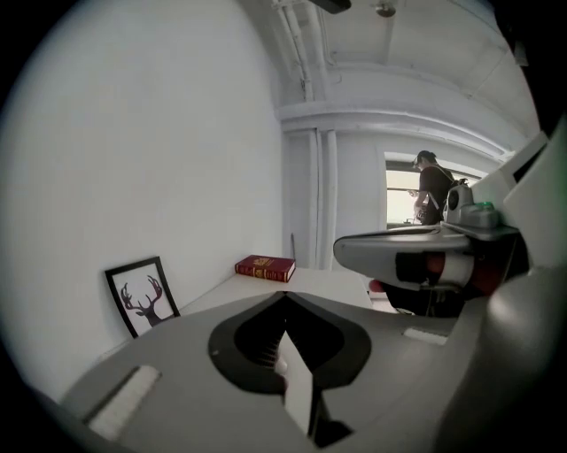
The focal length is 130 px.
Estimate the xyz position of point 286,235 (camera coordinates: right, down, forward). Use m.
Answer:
(0.031, 0.125, 1.537)

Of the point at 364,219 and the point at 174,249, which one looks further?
the point at 364,219

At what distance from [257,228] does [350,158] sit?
4.372 ft

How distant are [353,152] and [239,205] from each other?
56.97 inches

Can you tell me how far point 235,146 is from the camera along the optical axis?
0.597 m

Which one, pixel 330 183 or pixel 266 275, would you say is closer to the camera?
pixel 266 275

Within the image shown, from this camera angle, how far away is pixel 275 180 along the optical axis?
1.168 meters

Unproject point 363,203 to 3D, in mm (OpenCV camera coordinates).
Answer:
(912, -243, 1384)

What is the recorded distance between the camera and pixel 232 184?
2.005 ft

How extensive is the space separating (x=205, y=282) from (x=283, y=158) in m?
1.340

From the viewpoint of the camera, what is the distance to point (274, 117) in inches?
40.88

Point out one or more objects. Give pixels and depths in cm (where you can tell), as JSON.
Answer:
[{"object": "window", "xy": [400, 180]}, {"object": "red book", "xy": [265, 265], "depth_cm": 63.9}]

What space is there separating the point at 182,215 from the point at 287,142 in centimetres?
149.9

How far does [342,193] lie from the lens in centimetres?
142.9

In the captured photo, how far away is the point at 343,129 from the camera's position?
126.9 cm

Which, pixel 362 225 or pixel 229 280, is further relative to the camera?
pixel 362 225

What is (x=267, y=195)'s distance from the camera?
1022 mm

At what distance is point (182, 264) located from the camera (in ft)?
1.212
